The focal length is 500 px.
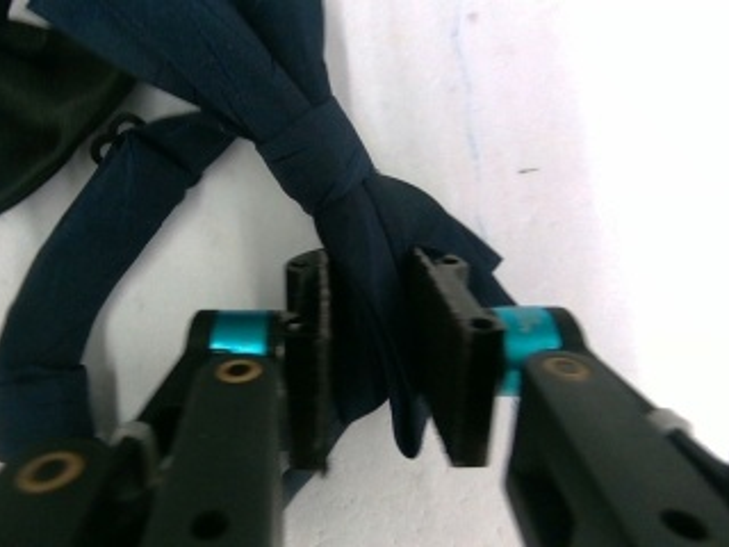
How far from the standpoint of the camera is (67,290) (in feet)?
0.32

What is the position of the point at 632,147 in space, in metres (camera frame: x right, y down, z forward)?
(0.063, -0.030, 0.122)

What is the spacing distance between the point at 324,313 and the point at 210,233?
4.7 cm

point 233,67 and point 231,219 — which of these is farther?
point 231,219

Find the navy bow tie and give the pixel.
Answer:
(320, 156)

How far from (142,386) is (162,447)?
0.05m

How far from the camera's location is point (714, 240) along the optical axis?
0.12 metres

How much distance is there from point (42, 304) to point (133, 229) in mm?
24

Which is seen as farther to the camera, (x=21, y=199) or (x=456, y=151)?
(x=456, y=151)

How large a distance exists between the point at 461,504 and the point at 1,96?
131 millimetres

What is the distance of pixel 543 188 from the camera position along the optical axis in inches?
4.69

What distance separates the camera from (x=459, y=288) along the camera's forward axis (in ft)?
0.26

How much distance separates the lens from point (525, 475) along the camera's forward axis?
0.07 metres

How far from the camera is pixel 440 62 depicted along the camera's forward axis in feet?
0.38

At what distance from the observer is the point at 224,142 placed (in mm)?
103

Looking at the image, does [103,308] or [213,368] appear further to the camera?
[103,308]

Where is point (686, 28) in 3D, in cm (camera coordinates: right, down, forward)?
(7.5, -5.8, 12.3)

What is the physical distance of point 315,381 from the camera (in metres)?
0.07
